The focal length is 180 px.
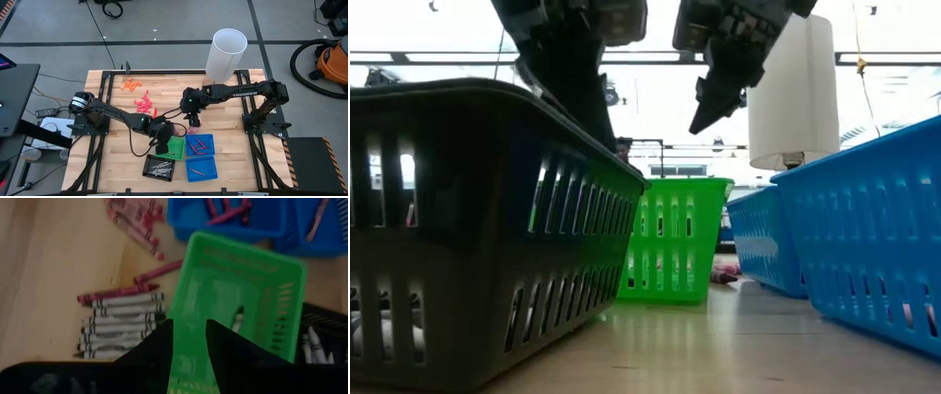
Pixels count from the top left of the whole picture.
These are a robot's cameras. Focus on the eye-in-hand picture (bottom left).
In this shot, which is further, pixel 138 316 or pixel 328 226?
pixel 328 226

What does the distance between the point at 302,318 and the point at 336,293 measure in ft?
0.270

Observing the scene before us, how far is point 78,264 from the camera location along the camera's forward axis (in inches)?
8.05

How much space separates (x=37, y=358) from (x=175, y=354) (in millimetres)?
149

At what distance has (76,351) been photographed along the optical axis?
19.1cm

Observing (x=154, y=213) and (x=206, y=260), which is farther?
(x=154, y=213)

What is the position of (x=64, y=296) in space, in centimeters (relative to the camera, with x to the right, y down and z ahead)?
(-12.6, -0.1, 19.8)

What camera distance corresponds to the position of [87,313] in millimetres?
197

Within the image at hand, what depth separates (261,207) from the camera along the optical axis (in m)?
0.198

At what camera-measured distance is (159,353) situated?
64mm

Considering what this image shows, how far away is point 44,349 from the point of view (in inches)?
7.44

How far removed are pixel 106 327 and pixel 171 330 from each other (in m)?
0.126

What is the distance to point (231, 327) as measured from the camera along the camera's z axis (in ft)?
0.658

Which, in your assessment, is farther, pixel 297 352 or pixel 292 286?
pixel 297 352

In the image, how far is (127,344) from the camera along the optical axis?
0.620 ft

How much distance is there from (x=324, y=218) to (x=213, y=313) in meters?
0.196

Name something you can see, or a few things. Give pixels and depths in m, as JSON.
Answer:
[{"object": "green tray", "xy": [238, 291], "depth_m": 0.208}]

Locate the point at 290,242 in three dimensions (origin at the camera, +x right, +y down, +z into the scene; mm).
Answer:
(120, -57, 180)
